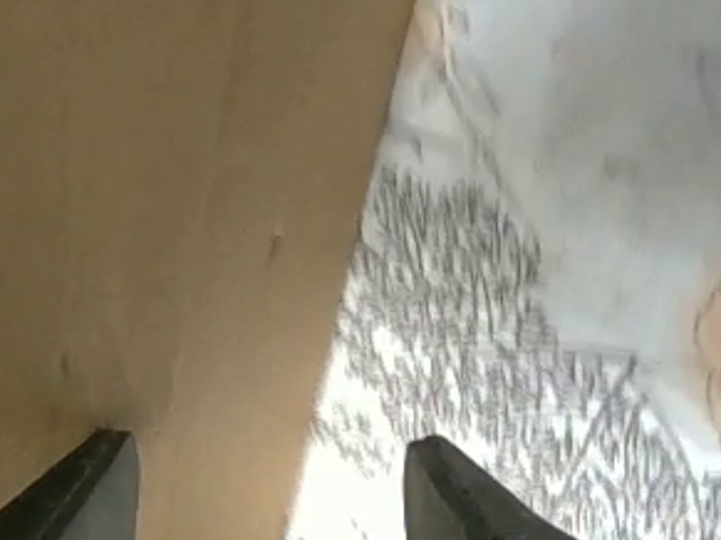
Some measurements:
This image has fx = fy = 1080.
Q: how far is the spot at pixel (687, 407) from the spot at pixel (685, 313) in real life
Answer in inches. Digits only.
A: 0.6
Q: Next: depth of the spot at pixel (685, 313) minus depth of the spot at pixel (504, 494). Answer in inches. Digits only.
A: 1.3
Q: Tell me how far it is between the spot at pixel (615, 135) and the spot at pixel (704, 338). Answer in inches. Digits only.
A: 1.2
